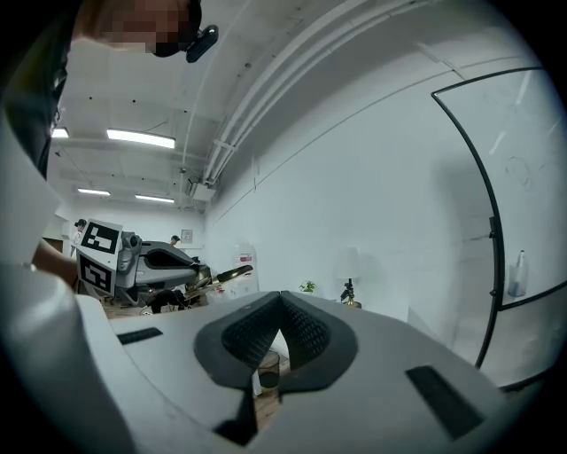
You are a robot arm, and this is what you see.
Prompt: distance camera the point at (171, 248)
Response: Roughly 8.2 in from the viewpoint.

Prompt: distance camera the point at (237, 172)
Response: Roughly 110.2 in from the viewpoint.

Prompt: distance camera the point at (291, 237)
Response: Roughly 53.2 in from the viewpoint.

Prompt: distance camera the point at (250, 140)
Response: Roughly 99.2 in from the viewpoint.

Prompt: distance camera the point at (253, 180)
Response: Roughly 84.6 in from the viewpoint.

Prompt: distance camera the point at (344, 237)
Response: Roughly 36.7 in from the viewpoint.

